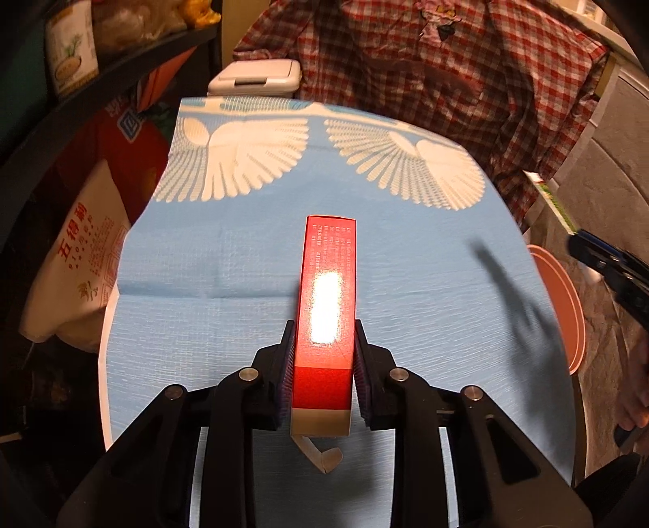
depth of the point at x=142, y=286
Answer:
16.3 cm
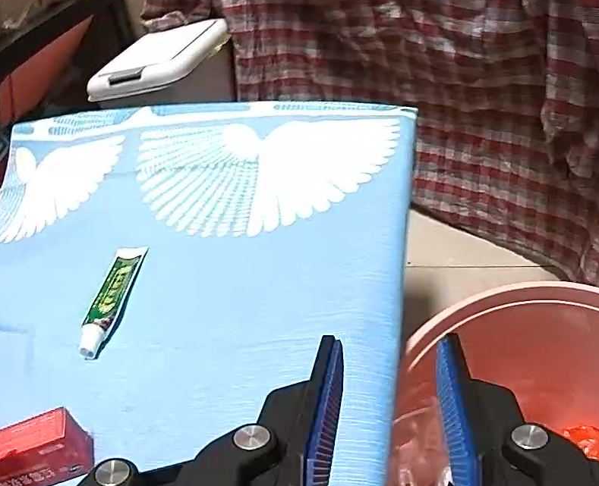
depth of the point at x=149, y=148
Answer:
47.3 cm
